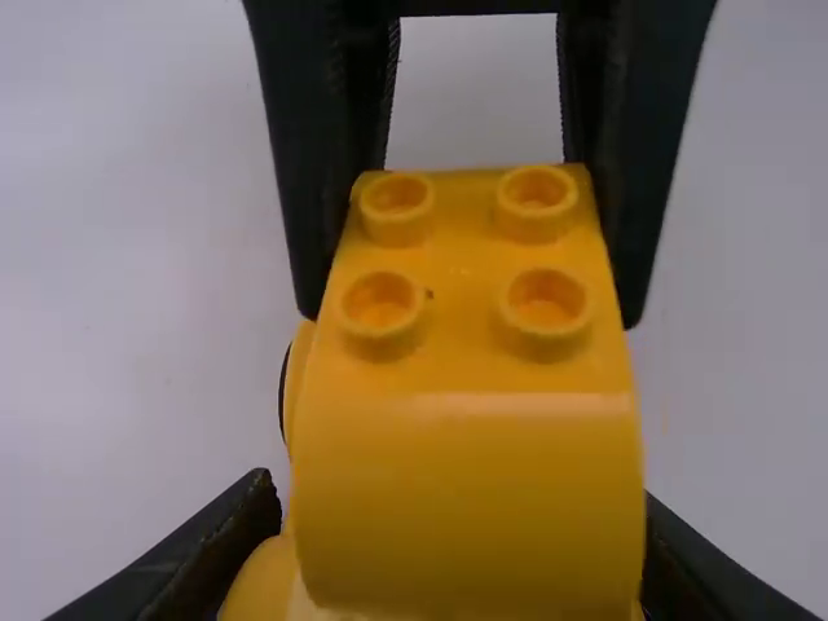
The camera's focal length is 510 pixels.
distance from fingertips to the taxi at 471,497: 0.051 m
